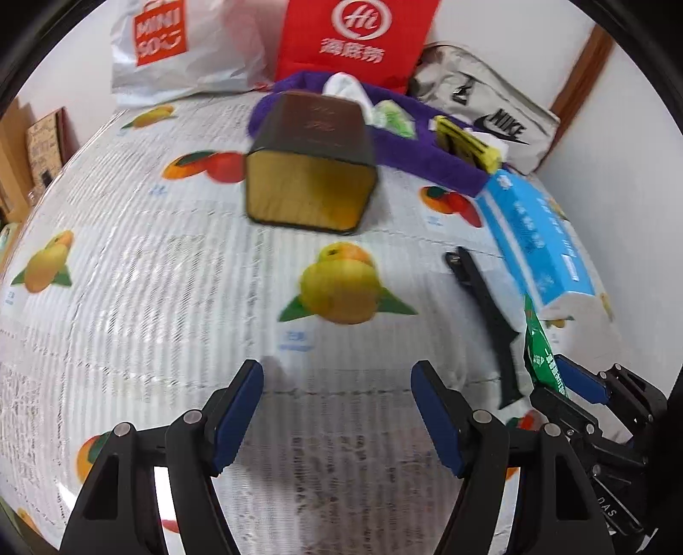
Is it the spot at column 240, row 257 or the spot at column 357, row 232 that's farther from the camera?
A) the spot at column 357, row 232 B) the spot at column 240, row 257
A)
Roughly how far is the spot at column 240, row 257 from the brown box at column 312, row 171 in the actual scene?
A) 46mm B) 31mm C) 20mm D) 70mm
D)
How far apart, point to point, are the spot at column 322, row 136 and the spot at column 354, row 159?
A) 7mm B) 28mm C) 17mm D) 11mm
B)
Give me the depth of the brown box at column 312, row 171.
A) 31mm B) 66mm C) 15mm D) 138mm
D)
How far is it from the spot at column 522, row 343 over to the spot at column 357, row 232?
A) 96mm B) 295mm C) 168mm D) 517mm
C)
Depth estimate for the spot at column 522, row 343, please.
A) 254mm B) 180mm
B)
